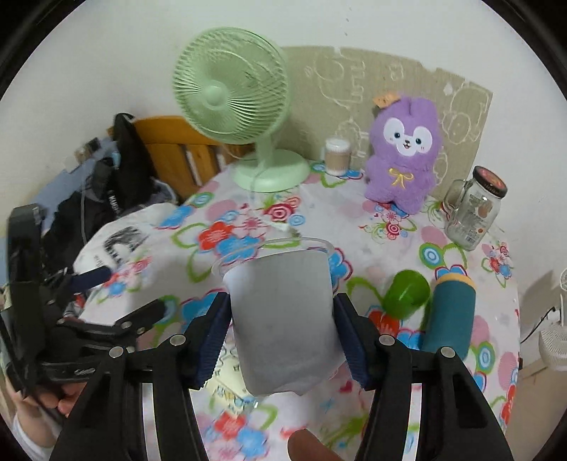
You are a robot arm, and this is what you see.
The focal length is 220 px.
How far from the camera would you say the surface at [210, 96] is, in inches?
The surface at [210, 96] sits about 10.2 inches away.

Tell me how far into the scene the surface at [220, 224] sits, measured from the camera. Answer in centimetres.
Maybe 37.7 centimetres.

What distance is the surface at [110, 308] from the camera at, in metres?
Roughly 0.266 metres.

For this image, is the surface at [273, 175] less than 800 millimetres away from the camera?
yes

